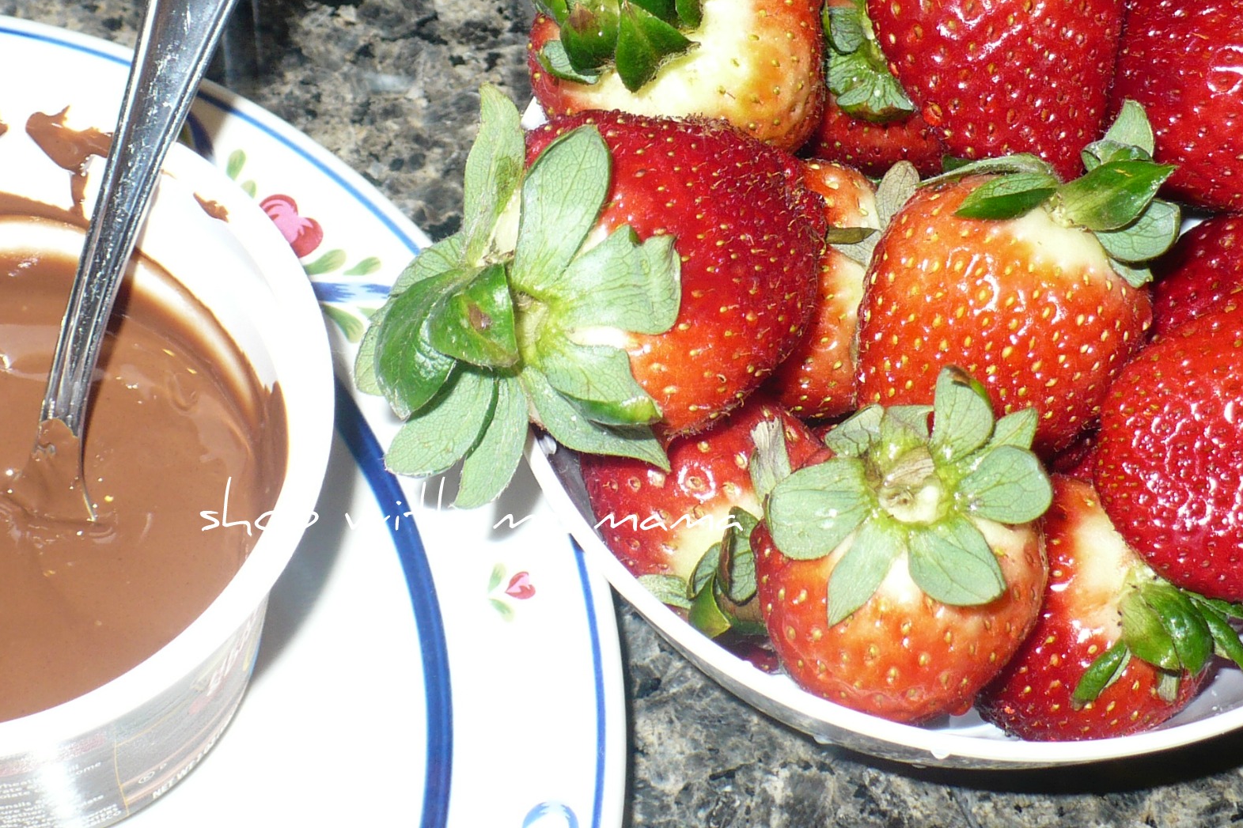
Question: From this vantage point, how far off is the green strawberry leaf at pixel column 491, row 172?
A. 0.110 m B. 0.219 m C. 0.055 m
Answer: B

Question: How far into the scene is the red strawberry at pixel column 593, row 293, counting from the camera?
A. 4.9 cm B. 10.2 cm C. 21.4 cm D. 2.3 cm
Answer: C

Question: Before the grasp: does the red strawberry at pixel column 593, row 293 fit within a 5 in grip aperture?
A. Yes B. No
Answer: A

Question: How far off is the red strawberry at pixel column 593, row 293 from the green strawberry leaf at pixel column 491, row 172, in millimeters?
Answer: 20 mm

